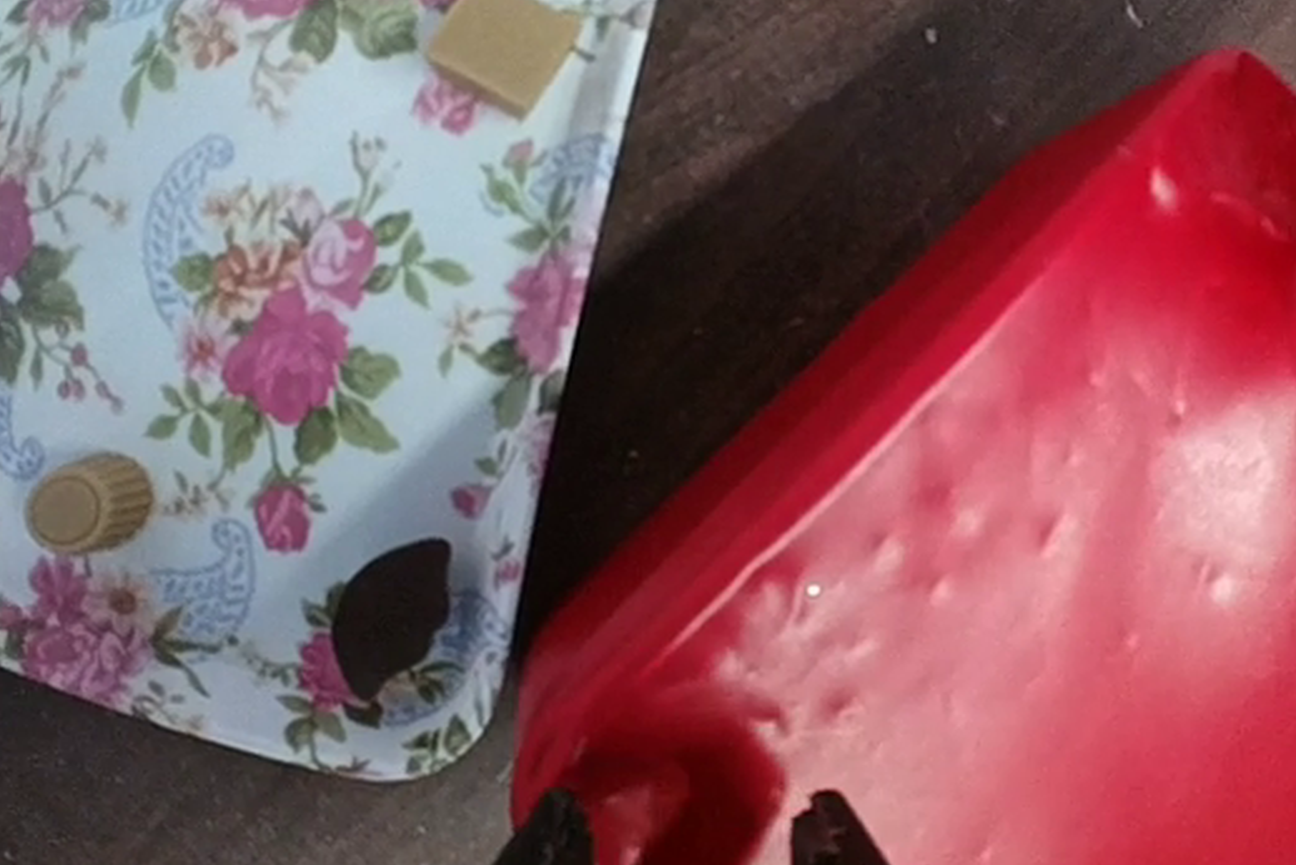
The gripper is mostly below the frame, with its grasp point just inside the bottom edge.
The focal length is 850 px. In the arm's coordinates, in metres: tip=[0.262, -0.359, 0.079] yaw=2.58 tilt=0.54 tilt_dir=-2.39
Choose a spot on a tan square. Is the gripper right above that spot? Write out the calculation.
Tan square: pixel (500, 46)
Spot straight below the gripper: (685, 814)
Offset right in the picture ≈ -0.029 m
Offset up in the picture ≈ 0.120 m
Picture right, in the arm's axes = (cos(yaw), sin(yaw)) = (cos(2.58), sin(2.58)) = (-0.846, 0.533)
Picture up, in the arm's axes = (-sin(yaw), cos(yaw)) = (-0.533, -0.846)
Move = offset right × picture right + offset up × picture up = -0.029 × (-0.846, 0.533) + 0.120 × (-0.533, -0.846) = (-0.039, -0.117) m
New position = tip + move = (0.262, -0.359) + (-0.039, -0.117) = (0.223, -0.476) m
Distance to move = √((-0.039)² + (-0.117)²) = 0.123 m
Lined up (within 0.02 m)? 0.123 ≥ 0.02, so no
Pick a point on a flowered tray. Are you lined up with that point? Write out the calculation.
Flowered tray: pixel (189, 221)
Spot straight below the gripper: (685, 814)
Offset right in the picture ≈ -0.093 m
Offset up in the picture ≈ 0.092 m
Picture right, in the arm's axes = (cos(yaw), sin(yaw)) = (cos(2.58), sin(2.58)) = (-0.846, 0.533)
Picture up, in the arm's axes = (-sin(yaw), cos(yaw)) = (-0.533, -0.846)
Move = offset right × picture right + offset up × picture up = -0.093 × (-0.846, 0.533) + 0.092 × (-0.533, -0.846) = (0.030, -0.127) m
New position = tip + move = (0.262, -0.359) + (0.030, -0.127) = (0.292, -0.486) m
Distance to move = √(0.030² + (-0.127)²) = 0.130 m
Lined up (within 0.02 m)? 0.130 ≥ 0.02, so no
